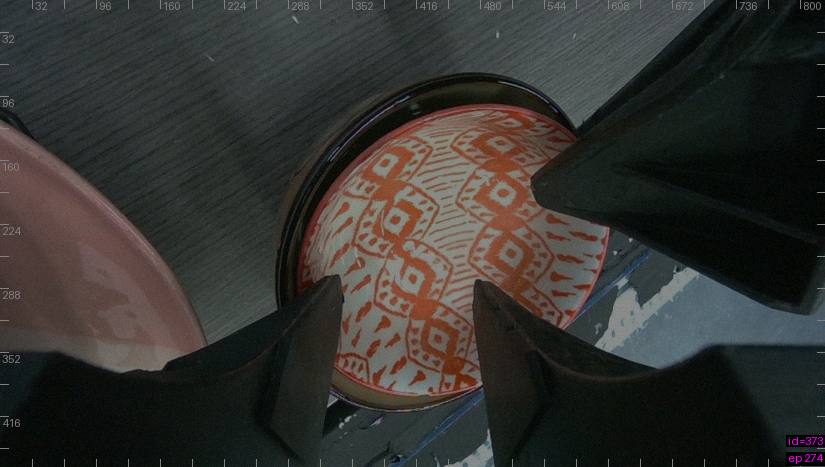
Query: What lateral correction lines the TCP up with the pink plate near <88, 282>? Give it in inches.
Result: 3.3 in left.
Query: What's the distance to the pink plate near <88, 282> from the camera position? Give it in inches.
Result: 4.4 in.
